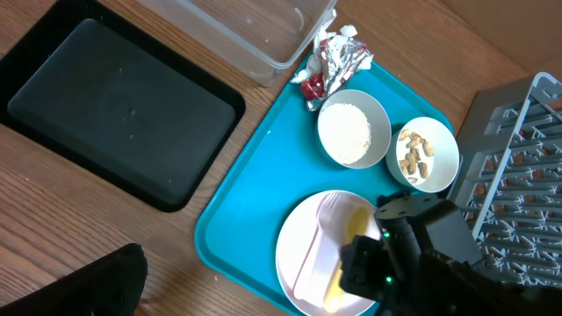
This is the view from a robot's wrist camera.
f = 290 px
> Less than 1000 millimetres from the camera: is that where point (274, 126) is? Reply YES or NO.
YES
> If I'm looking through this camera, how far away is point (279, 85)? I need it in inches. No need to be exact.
Somewhere near 18 inches.
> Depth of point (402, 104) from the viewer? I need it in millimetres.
It's roughly 503 millimetres from the lens.
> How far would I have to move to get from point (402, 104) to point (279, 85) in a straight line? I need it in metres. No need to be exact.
Roughly 0.22 metres.
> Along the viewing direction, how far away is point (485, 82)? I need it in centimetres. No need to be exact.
57 centimetres or so.
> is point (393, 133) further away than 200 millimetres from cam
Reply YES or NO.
YES
